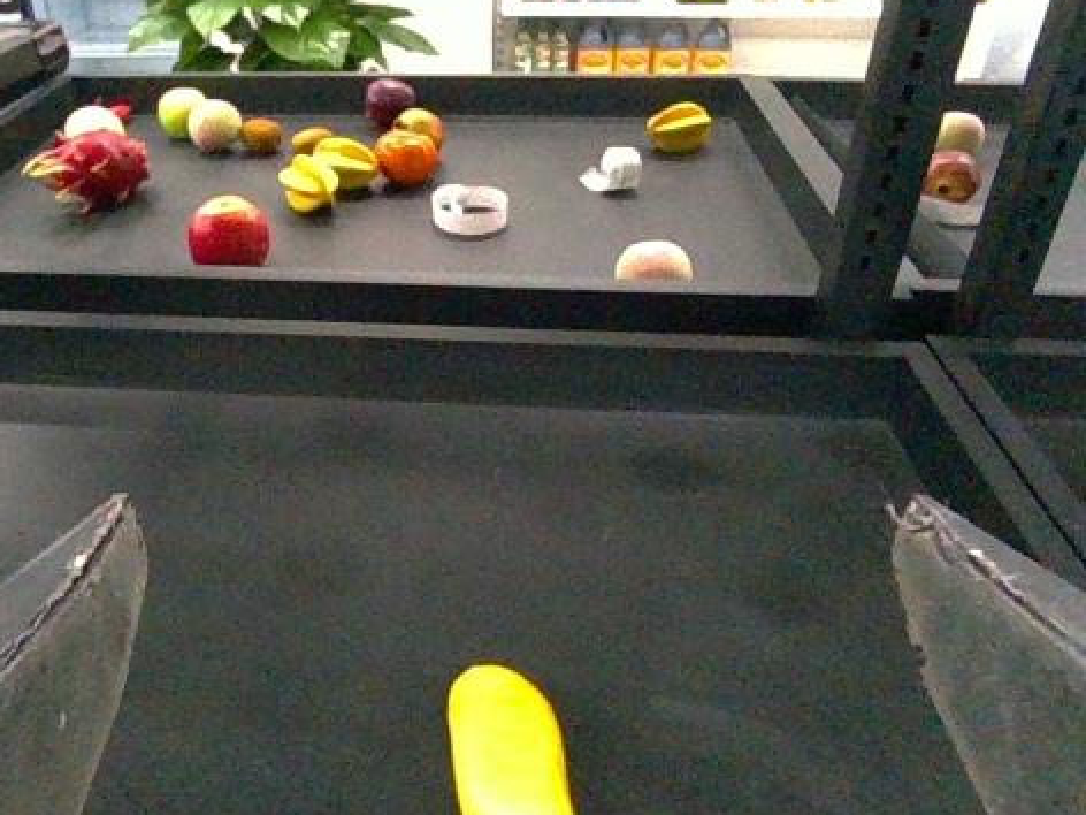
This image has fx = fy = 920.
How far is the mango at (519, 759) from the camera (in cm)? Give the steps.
Physical span ≈ 6.3 cm
Edges: (451, 771), (565, 752)
Apparent span = √((565 − 451)² + (771 − 752)²) = 116 px
Depth = focal length × physical span / apparent span = 920 × 6.3 / 116 = 50.0 cm
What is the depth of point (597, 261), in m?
1.09
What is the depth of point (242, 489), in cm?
74.9
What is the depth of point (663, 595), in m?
0.65
